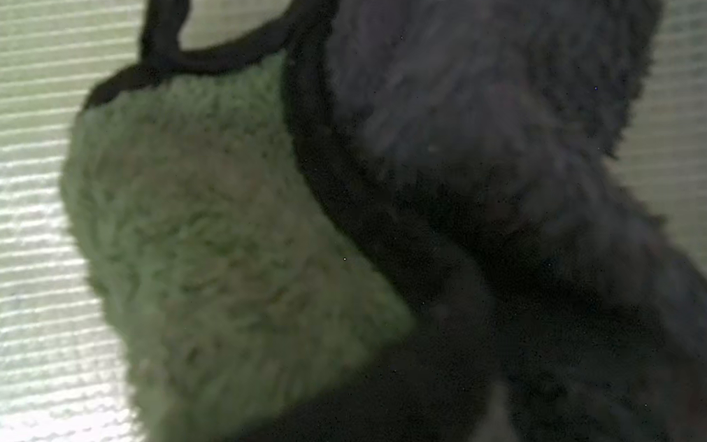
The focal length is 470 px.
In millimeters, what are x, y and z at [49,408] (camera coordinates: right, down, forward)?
(-71, 41, 104)

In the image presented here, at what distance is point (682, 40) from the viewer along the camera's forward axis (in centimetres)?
10.4

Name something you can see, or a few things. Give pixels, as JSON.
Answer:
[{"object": "fluffy cloth", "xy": [483, 164]}]

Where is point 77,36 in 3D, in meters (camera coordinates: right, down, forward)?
(-0.061, -0.038, 0.099)

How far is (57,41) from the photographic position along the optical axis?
99 mm

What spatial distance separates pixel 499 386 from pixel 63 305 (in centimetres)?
9.4

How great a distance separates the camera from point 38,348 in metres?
0.103

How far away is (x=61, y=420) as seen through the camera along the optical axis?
0.343 feet

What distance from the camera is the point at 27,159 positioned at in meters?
0.100

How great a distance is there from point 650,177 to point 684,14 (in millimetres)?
32

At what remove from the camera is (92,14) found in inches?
3.88

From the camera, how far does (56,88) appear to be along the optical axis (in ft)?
0.327

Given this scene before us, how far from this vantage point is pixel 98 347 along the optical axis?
10.4 cm
